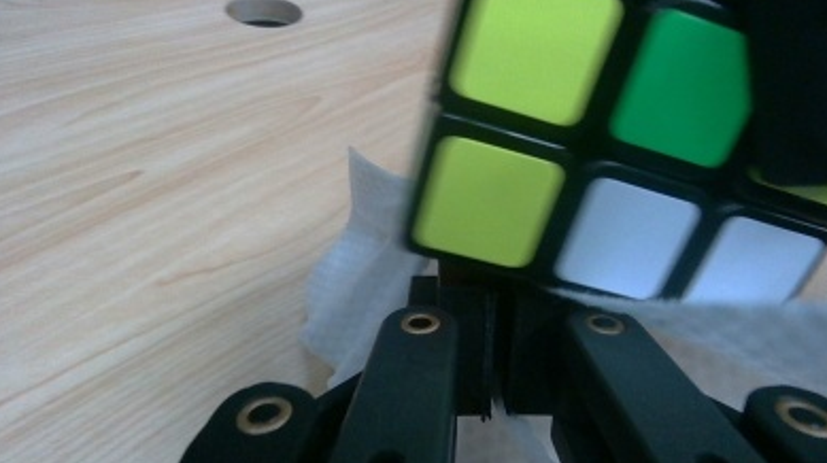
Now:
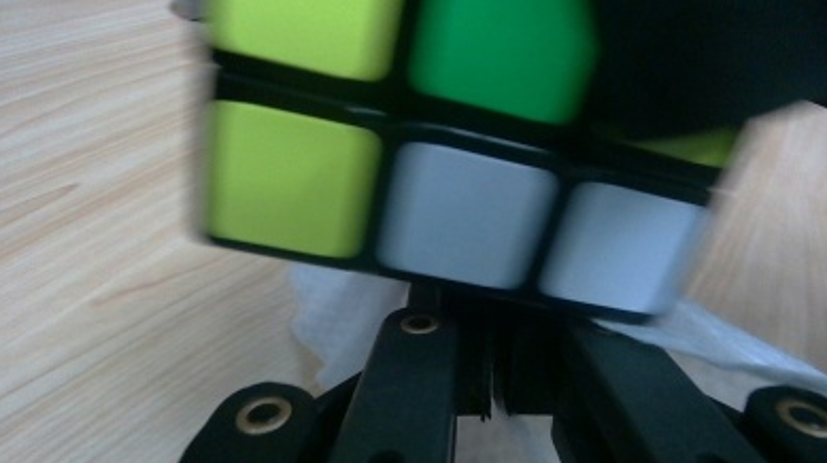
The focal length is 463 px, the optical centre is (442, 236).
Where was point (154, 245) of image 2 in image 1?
[213, 232]
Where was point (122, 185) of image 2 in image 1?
[183, 174]
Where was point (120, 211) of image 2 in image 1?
[181, 198]
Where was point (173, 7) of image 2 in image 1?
[228, 10]
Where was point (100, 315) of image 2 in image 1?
[165, 295]
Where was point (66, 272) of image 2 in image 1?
[133, 253]
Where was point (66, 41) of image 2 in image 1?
[130, 36]
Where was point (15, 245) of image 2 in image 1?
[86, 224]
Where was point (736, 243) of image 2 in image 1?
hidden
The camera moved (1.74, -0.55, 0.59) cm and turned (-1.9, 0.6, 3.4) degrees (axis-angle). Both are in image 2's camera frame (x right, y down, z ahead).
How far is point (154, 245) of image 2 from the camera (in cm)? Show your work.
Match in image 1: (213, 232)
Lens distortion: small
With the camera's turn undone = (213, 232) rotated by (1.9, -0.6, -3.4) degrees = (207, 230)
Parallax in x = 207 - 154 = 53 px
Pixels from centre = 207 - 442 = -235 px
Depth = (focal length * move right - pixels from centre * move ahead) / parallax = (463 * 1.74 - (-235) * 0.59) / 53 = (805.62 - (-138.65)) / 53 = 944.27 / 53 = 17.8 cm
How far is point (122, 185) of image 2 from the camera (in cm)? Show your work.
Match in image 1: (183, 174)
Lens distortion: small
With the camera's turn undone = (183, 174) rotated by (1.9, -0.6, -3.4) degrees = (172, 174)
Parallax in x = 172 - 122 = 50 px
Pixels from centre = 172 - 442 = -270 px
Depth = (focal length * move right - pixels from centre * move ahead) / parallax = (463 * 1.74 - (-270) * 0.59) / 50 = (805.62 - (-159.3)) / 50 = 964.92 / 50 = 19.3 cm
